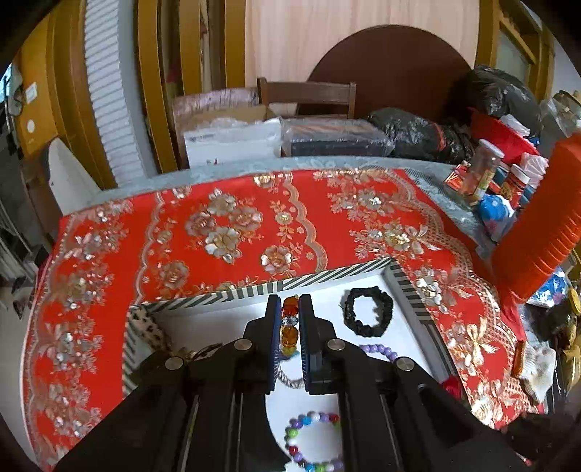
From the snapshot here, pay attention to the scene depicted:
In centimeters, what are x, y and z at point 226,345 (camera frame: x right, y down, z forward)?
(-2.5, 4.0, 7.9)

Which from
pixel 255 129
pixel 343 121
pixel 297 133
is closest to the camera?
pixel 255 129

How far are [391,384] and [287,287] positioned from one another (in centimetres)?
18.7

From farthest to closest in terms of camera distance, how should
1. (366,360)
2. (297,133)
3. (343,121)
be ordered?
(343,121), (297,133), (366,360)

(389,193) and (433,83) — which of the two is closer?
(389,193)

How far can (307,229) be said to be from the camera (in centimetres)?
34.7

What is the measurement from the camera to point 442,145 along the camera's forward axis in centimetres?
67.6

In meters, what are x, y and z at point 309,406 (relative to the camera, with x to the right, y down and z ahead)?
(0.018, 0.158, 0.177)

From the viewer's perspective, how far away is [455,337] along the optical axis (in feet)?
0.729

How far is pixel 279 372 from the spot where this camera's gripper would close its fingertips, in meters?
0.119

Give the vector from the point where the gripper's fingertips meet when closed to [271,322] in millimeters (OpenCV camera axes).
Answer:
(-8, 0, -35)

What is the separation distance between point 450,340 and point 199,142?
649 millimetres

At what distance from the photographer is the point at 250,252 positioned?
0.311 meters

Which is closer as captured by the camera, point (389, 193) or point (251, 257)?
point (251, 257)

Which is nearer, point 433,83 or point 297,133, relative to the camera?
point 297,133

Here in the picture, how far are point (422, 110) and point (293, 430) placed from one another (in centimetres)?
136.3

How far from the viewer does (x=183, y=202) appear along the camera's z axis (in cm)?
38.2

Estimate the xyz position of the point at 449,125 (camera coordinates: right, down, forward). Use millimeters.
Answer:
(798, -599, 793)

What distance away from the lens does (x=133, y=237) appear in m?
0.319

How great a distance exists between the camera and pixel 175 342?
0.689 ft

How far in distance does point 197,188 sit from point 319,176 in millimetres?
248

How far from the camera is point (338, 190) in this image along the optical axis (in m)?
0.426

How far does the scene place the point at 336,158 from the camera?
528 mm

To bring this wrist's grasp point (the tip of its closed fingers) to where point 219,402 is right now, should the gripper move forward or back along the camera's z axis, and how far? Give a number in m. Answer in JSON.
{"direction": "back", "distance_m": 0.080}

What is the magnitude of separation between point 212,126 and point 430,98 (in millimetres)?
1129

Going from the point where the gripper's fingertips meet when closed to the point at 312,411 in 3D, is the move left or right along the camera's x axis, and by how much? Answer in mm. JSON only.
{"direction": "right", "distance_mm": 21}

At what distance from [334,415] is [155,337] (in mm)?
197
